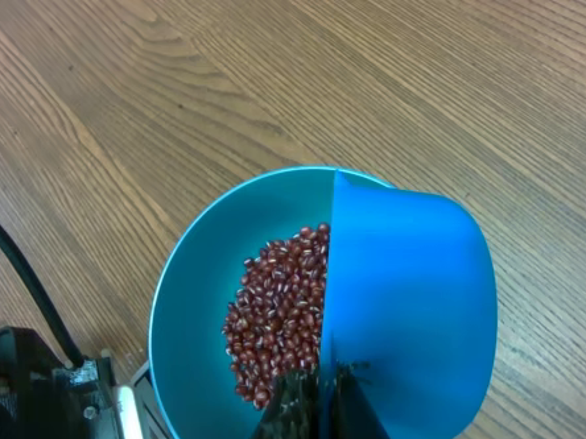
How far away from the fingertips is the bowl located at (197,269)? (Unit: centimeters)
approx. 17.5 cm
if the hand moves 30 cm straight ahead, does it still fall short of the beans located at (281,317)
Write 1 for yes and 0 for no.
0
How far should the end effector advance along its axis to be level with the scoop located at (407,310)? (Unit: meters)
approx. 0.012 m
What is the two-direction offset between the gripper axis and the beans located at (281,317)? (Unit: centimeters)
3.0 cm left, then 8.0 cm down
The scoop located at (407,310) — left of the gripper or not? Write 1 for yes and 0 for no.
0
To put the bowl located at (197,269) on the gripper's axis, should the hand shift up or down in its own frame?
down
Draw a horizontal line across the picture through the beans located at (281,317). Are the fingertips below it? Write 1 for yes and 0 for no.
1
